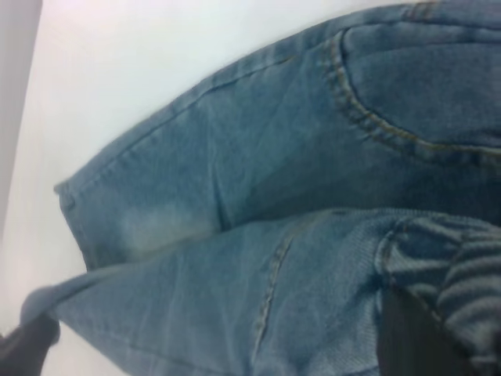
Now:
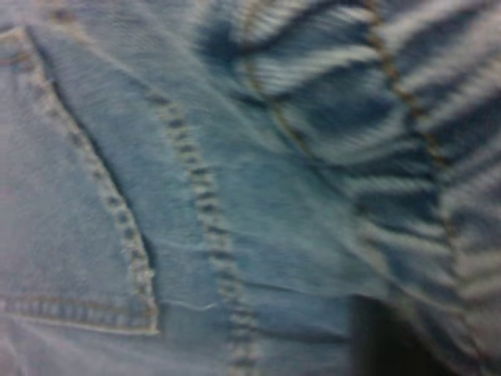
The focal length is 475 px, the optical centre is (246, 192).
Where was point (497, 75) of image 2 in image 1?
out of view
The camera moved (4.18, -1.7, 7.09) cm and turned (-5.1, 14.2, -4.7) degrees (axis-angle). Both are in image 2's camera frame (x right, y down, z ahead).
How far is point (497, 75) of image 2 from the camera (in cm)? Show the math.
Match in image 1: out of view, so can't triangulate
Depth by eye ~ 10.8 cm
